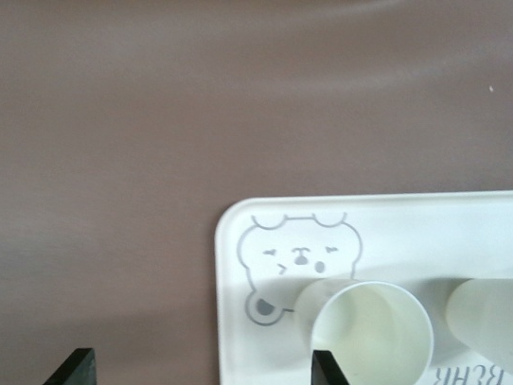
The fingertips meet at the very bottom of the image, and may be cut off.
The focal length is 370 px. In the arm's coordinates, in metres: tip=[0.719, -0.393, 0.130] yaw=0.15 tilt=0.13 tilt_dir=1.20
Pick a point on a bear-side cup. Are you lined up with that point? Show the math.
Bear-side cup: at (373, 326)
Going straight down, the gripper lands at: (203, 311)
Offset right in the image ≈ 0.137 m
Offset up in the image ≈ -0.015 m
Image right, in the arm's axes = (cos(yaw), sin(yaw)) = (cos(0.15), sin(0.15)) = (0.989, 0.149)
Image up, in the arm's axes = (-sin(yaw), cos(yaw)) = (-0.149, 0.989)
Move = offset right × image right + offset up × image up = 0.137 × (0.989, 0.149) + (-0.015) × (-0.149, 0.989) = (0.138, 0.006) m
New position = tip + move = (0.719, -0.393) + (0.138, 0.006) = (0.857, -0.387) m
Length of the move = √(0.138² + 0.006²) = 0.138 m
Lined up (within 0.02 m)? 0.138 ≥ 0.02, so no
